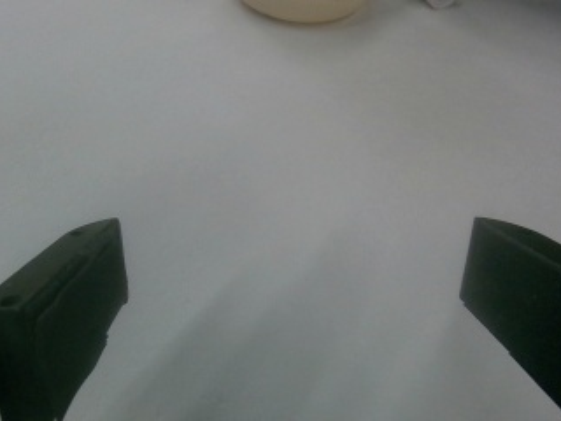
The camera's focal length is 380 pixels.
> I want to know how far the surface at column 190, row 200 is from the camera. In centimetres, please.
I'd say 16.3 cm.
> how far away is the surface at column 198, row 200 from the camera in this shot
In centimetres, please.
The surface at column 198, row 200 sits about 16.3 cm away.
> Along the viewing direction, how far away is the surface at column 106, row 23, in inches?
The surface at column 106, row 23 sits about 9.4 in away.
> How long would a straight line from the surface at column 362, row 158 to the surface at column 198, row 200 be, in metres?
I'd say 0.081 m.
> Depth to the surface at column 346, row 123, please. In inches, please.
Approximately 7.9 in.
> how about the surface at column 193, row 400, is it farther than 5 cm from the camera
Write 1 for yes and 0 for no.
1
